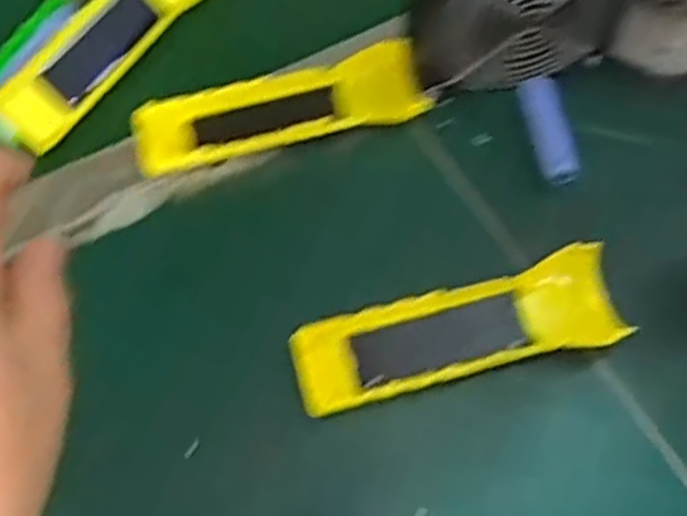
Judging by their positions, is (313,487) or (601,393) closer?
(601,393)

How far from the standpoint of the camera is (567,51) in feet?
1.507

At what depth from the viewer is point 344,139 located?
0.452 meters

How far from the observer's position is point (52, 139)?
0.463 metres

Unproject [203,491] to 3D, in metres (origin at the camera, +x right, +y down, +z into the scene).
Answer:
(-0.083, 0.138, 0.479)

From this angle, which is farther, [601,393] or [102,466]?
[102,466]

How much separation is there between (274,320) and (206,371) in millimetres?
52

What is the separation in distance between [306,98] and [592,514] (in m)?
0.289

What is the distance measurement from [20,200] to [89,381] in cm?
11.1

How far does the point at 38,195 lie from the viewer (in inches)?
17.70

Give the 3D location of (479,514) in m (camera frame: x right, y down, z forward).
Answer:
(0.079, 0.148, 0.466)

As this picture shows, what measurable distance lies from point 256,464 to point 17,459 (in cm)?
27.7

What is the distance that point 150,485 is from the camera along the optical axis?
1.564 feet

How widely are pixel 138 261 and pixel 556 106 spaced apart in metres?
0.264

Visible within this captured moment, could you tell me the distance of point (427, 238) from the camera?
443mm

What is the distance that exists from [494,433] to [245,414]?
146 mm

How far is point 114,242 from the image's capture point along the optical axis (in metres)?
0.450

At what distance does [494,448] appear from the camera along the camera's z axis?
45.9 centimetres

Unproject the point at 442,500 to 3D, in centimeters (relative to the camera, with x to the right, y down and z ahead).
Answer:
(5.8, 14.1, 47.0)

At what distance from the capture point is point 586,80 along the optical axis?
1.570 ft
